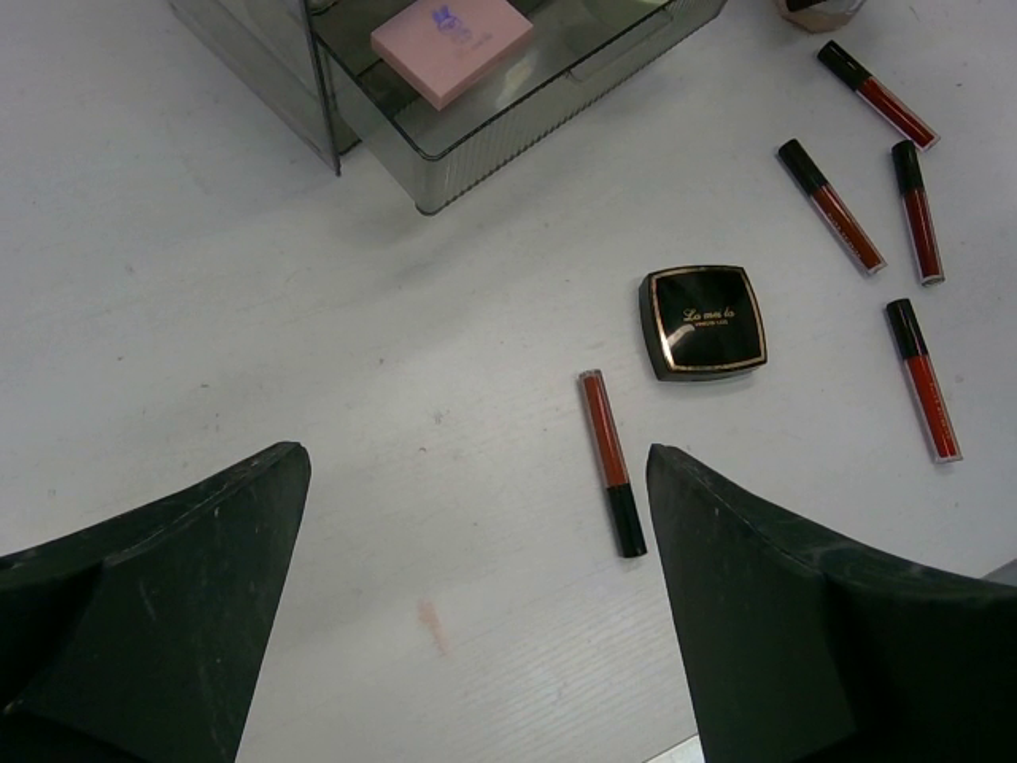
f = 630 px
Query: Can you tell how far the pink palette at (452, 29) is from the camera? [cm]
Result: 33.1
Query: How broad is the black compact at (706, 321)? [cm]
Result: 7.1
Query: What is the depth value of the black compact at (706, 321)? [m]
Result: 0.360
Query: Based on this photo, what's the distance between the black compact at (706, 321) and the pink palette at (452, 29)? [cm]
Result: 21.3
